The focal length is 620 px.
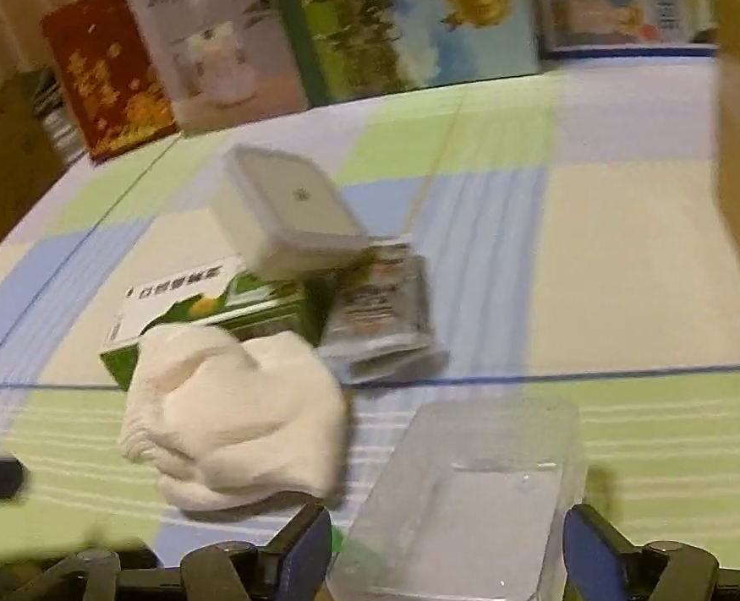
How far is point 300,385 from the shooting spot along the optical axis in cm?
25.6

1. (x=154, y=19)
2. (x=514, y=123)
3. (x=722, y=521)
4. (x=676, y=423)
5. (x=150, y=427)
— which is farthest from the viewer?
(x=154, y=19)

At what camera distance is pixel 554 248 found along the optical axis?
30.9cm

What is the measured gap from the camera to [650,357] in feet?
0.79

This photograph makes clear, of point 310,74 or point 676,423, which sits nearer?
point 676,423

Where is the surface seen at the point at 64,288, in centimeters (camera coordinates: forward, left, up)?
(43.0, 22.6, 1.3)

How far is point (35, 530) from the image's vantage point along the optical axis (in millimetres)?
259

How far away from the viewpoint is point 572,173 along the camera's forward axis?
35.8 cm

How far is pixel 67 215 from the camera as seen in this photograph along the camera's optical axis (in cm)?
53.4

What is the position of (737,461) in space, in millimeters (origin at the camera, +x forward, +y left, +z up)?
(191, -129, -55)

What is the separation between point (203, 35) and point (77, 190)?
19.6cm

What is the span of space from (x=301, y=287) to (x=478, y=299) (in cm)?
8.2

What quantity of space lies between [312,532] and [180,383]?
152 mm

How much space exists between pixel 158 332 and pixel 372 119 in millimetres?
282

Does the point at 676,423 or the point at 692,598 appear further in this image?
the point at 676,423

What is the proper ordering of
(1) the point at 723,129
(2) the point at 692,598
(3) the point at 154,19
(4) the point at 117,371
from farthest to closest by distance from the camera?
1. (3) the point at 154,19
2. (4) the point at 117,371
3. (1) the point at 723,129
4. (2) the point at 692,598

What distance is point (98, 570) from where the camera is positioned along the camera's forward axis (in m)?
0.08

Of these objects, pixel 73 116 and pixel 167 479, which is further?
pixel 73 116

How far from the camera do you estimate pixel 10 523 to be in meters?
0.27

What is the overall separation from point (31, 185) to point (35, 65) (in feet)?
2.10

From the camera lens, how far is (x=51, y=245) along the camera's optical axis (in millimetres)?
496

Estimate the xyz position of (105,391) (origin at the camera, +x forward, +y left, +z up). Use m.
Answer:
(0.324, 0.146, -0.046)

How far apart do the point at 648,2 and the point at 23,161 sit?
1230mm
